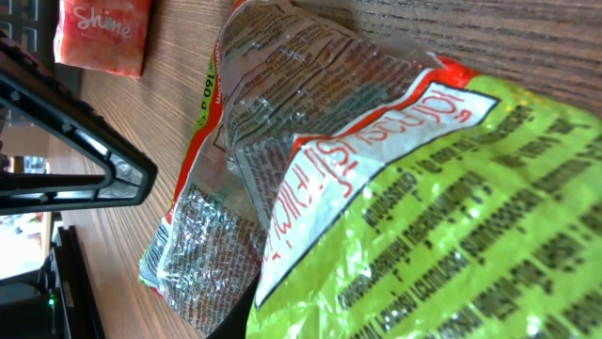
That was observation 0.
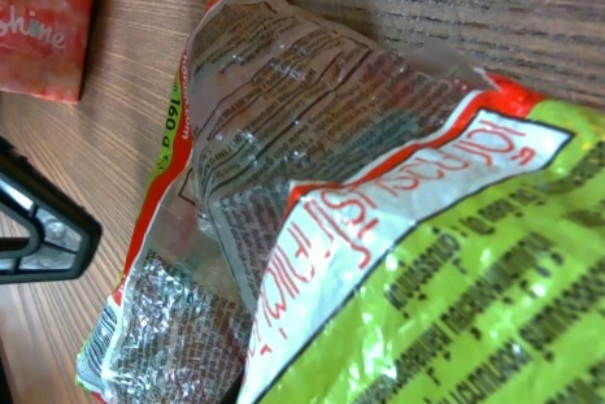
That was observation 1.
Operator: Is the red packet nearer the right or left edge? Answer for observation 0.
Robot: left
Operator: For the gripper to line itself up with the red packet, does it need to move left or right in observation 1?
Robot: left
